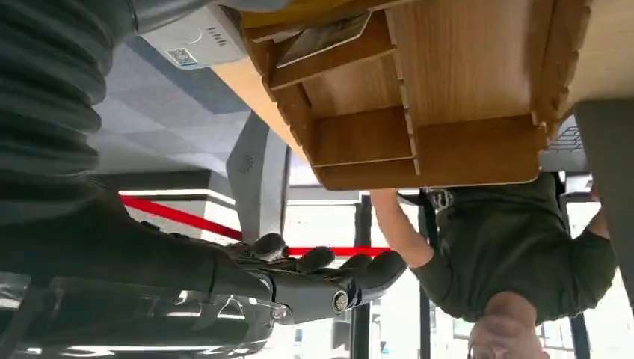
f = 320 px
Let me know the depth of the point at (248, 92). [mm] Number only. Answer: 422
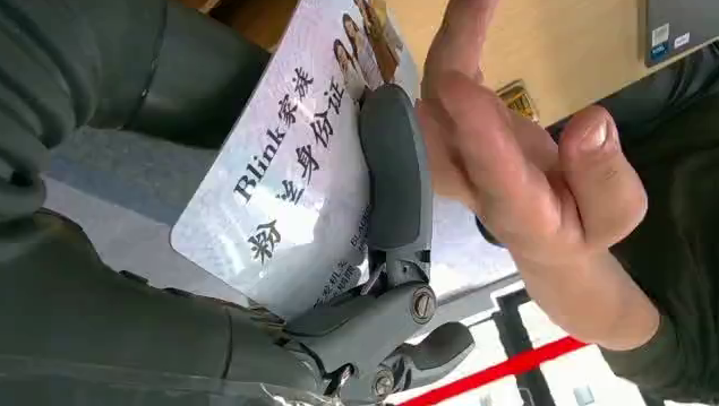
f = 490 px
Let me know the depth of the point at (548, 20). [mm] Number only. Answer: 432
